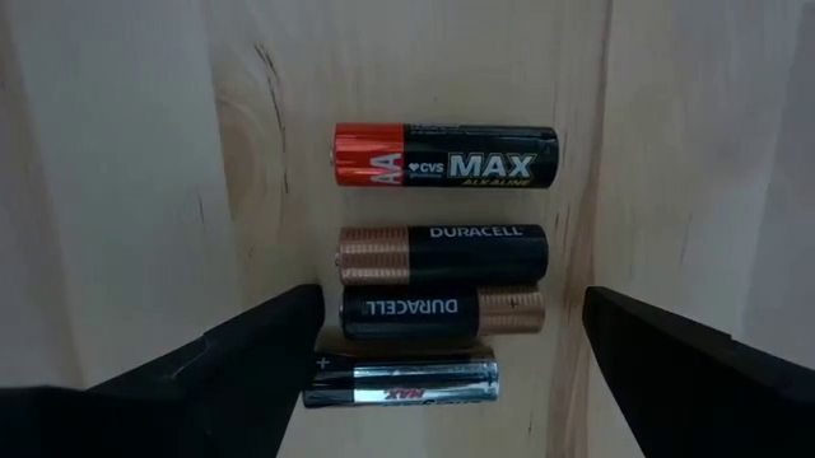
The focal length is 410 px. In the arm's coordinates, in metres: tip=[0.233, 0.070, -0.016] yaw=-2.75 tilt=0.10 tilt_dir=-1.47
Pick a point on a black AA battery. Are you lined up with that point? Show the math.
Black AA battery: at (456, 255)
Where the gripper would land: (451, 302)
Gap right in the image ≈ -0.001 m
Gap up in the image ≈ 0.017 m
Image right, in the arm's axes = (cos(yaw), sin(yaw)) = (cos(-2.75), sin(-2.75)) = (-0.924, -0.382)
Image up, in the arm's axes = (-sin(yaw), cos(yaw)) = (0.382, -0.924)
Move = gap right × image right + gap up × image up = -0.001 × (-0.924, -0.382) + 0.017 × (0.382, -0.924) = (0.007, -0.015) m
Target = tip + move = (0.233, 0.070) + (0.007, -0.015) = (0.240, 0.055) m
Length of the move = √(0.007² + (-0.015)²) = 0.017 m
Lined up (within 0.02 m)? 0.017 < 0.02, so yes
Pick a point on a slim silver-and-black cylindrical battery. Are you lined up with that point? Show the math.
Slim silver-and-black cylindrical battery: at (425, 379)
Where the gripper would land: (451, 302)
Gap right in the image ≈ -0.007 m
Gap up in the image ≈ -0.017 m
Image right, in the arm's axes = (cos(yaw), sin(yaw)) = (cos(-2.75), sin(-2.75)) = (-0.924, -0.382)
Image up, in the arm's axes = (-sin(yaw), cos(yaw)) = (0.382, -0.924)
Move = gap right × image right + gap up × image up = -0.007 × (-0.924, -0.382) + (-0.017) × (0.382, -0.924) = (0.000, 0.018) m
Target = tip + move = (0.233, 0.070) + (0.000, 0.018) = (0.233, 0.088) m
Length of the move = √(0.000² + 0.018²) = 0.018 m
Lined up (within 0.02 m)? 0.018 < 0.02, so yes
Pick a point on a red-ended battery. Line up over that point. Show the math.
Red-ended battery: at (386, 154)
Where the gripper would land: (451, 302)
Gap right in the image ≈ -0.016 m
Gap up in the image ≈ 0.039 m
Image right, in the arm's axes = (cos(yaw), sin(yaw)) = (cos(-2.75), sin(-2.75)) = (-0.924, -0.382)
Image up, in the arm's axes = (-sin(yaw), cos(yaw)) = (0.382, -0.924)
Move = gap right × image right + gap up × image up = -0.016 × (-0.924, -0.382) + 0.039 × (0.382, -0.924) = (0.030, -0.030) m
Target = tip + move = (0.233, 0.070) + (0.030, -0.030) = (0.263, 0.040) m
Length of the move = √(0.030² + (-0.030)²) = 0.042 m
Already lined up (within 0.02 m)? 0.042 ≥ 0.02, so no
